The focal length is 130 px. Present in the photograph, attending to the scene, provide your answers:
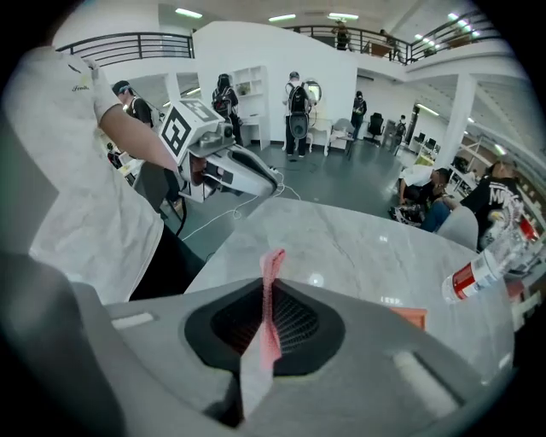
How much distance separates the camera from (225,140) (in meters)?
0.186

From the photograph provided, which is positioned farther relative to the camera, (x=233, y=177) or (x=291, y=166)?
(x=291, y=166)

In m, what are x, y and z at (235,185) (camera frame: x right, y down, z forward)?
(-0.049, -0.042, 0.178)

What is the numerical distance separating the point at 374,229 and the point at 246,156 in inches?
12.97

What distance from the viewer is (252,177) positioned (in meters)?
0.174

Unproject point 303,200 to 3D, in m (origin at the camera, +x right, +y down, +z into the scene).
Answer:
(0.405, -0.178, 1.534)

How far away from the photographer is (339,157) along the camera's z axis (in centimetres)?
238.8

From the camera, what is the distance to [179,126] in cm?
12.8

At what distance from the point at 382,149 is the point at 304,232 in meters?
4.745

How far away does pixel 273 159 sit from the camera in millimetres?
2400

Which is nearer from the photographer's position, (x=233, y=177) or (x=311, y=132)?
(x=233, y=177)

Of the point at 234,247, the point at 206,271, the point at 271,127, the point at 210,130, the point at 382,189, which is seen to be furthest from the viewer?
the point at 271,127

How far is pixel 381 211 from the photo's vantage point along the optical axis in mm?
1318

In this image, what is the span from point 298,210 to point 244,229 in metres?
0.142

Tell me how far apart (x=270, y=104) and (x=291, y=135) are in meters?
1.047

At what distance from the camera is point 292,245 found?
25.4 cm

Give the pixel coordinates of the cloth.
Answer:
(268, 311)

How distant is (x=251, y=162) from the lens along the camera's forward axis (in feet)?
0.677
